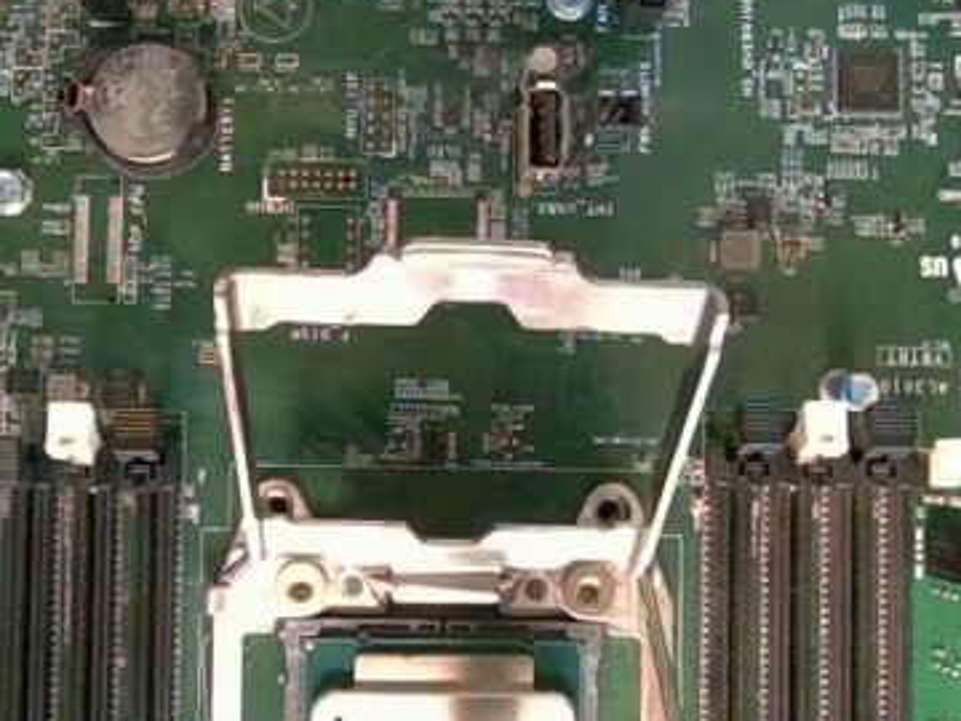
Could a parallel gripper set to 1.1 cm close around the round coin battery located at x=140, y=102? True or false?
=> False.
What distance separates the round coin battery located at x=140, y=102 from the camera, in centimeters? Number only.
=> 17.3
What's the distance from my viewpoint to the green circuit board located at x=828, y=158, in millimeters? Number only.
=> 180
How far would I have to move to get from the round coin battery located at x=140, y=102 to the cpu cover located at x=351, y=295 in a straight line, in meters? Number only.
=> 0.072
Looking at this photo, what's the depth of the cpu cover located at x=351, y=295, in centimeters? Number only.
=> 12.4
